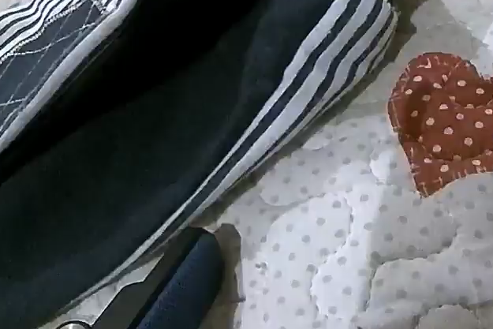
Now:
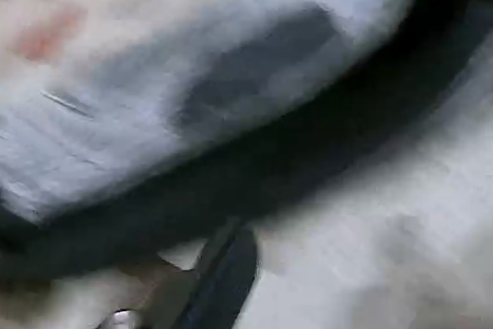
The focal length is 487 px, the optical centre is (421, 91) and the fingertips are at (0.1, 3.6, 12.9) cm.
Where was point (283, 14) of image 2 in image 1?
[58, 11]
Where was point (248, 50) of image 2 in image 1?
[15, 62]
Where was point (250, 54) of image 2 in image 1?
[17, 67]
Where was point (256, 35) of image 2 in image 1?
[26, 42]
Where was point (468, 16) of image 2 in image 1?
out of view
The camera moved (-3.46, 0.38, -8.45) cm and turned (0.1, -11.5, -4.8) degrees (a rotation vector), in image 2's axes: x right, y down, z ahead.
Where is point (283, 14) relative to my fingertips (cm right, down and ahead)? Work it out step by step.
Same point in image 1: (58, 11)
Lens distortion: too large to triangulate
Depth by eye ≈ 25.6 cm
Right of the camera ≈ -7.6 cm
Down from the camera ≈ -4.2 cm
From the fingertips = (right, down, depth) - fingertips = (-7.6, -4.2, 25.6) - (0.1, 3.6, 12.9) = (-7.7, -7.8, 12.7) cm
Between the fingers? no
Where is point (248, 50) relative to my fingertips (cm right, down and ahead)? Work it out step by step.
Same point in image 1: (15, 62)
Lens distortion: too large to triangulate
Depth by eye ≈ 24.5 cm
Right of the camera ≈ -9.2 cm
Down from the camera ≈ -2.2 cm
From the fingertips = (right, down, depth) - fingertips = (-9.2, -2.2, 24.5) - (0.1, 3.6, 12.9) = (-9.3, -5.8, 11.6) cm
Between the fingers? no
